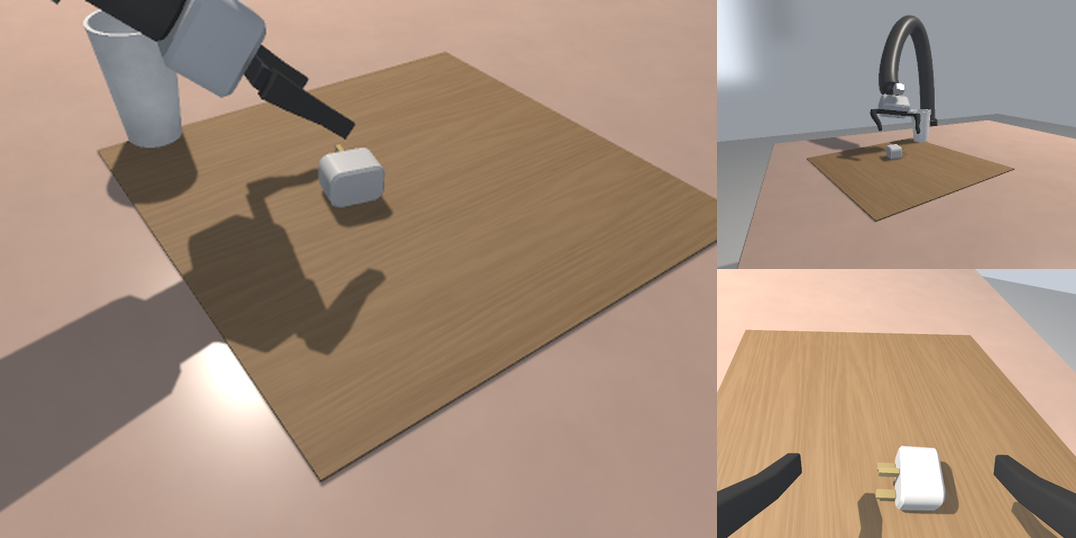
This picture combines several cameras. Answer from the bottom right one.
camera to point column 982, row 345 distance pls About 36.1 cm
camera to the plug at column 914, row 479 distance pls About 13.9 cm
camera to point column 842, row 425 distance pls About 19.6 cm
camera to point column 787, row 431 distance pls About 18.2 cm
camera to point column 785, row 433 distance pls About 18.1 cm
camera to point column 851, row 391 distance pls About 22.8 cm
